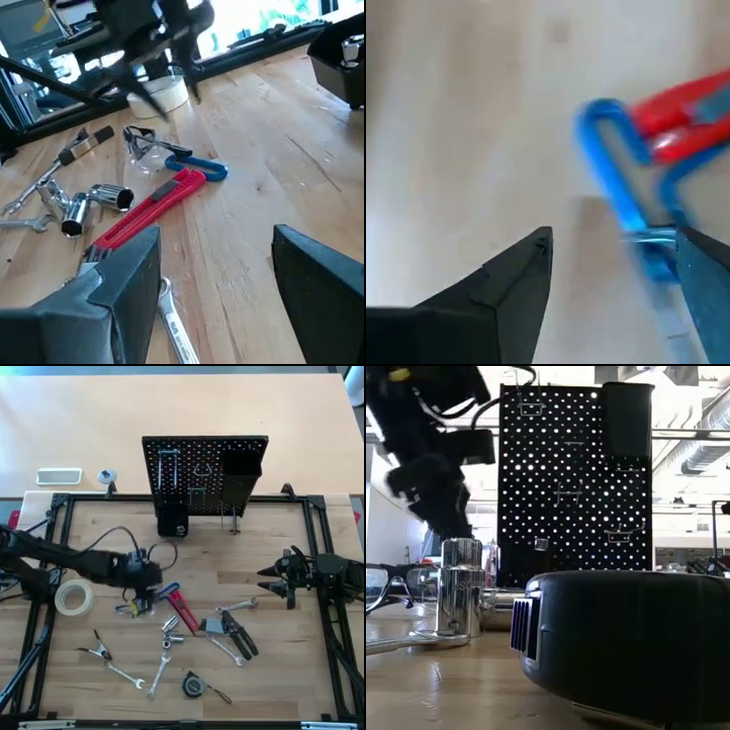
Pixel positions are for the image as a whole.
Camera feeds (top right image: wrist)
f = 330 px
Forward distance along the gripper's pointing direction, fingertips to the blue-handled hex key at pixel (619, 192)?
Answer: 61 millimeters
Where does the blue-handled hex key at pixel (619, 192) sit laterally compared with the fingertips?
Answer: Right by 5 millimeters
